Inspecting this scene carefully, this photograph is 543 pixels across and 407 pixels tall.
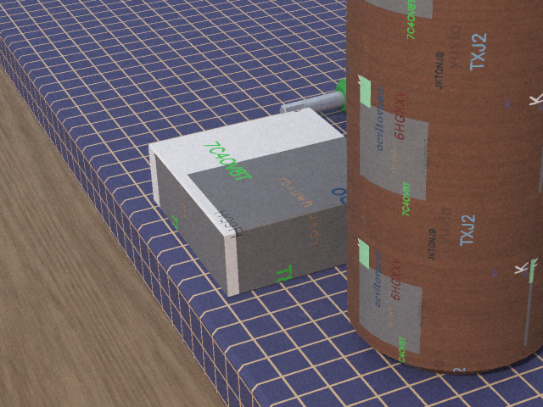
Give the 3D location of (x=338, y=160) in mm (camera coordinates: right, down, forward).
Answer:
(27, -17, 442)

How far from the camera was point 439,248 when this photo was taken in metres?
0.337

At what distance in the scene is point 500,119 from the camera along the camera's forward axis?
31.5cm

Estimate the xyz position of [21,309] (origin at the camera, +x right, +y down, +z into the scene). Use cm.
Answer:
(-37.2, 15.7, 166.4)

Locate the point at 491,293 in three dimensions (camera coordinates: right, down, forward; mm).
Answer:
(68, 28, 345)

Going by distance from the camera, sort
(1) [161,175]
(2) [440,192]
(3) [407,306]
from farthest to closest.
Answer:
(1) [161,175]
(3) [407,306]
(2) [440,192]

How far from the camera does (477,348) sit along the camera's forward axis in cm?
35.4

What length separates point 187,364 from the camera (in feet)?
5.033

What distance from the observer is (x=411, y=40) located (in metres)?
0.309

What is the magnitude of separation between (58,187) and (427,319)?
5.554 feet

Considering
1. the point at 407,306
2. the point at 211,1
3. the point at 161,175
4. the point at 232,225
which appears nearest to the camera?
the point at 407,306

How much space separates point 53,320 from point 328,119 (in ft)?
3.831

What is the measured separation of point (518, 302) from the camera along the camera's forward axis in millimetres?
350

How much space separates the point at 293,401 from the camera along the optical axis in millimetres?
358

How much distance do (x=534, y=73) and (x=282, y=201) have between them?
13.0cm

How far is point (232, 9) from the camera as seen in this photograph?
0.677 m

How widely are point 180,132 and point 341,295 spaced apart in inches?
6.15

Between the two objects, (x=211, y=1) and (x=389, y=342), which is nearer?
(x=389, y=342)

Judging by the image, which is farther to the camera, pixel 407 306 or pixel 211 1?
pixel 211 1

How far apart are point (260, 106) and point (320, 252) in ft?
0.503

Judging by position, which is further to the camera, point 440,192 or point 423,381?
point 423,381

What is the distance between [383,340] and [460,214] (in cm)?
5.8

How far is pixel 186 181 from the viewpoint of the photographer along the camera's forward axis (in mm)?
431
